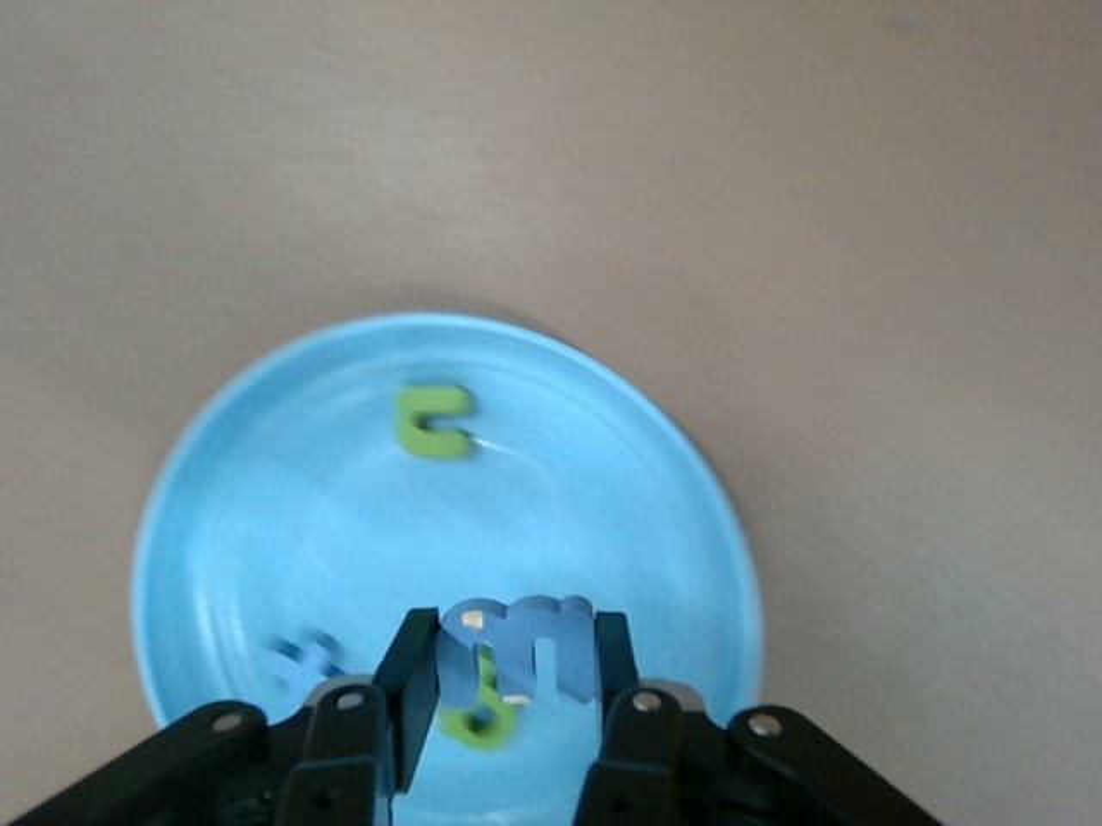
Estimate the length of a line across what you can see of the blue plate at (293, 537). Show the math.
True size ≈ 18.4 cm
Edge pixels: (143, 520), (734, 518)
Apparent size = √((734 - 143)² + (520 - 518)²) = 591 px
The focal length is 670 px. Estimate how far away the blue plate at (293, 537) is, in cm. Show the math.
Distance from the camera = focal length × true size / apparent size = 670 × 18.4 / 591 = 20.9 cm
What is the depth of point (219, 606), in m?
0.230
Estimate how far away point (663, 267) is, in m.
0.217
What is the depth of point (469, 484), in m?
0.225
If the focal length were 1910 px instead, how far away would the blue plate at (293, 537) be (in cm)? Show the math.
Distance from the camera = focal length × true size / apparent size = 1910 × 18.4 / 591 = 59.5 cm
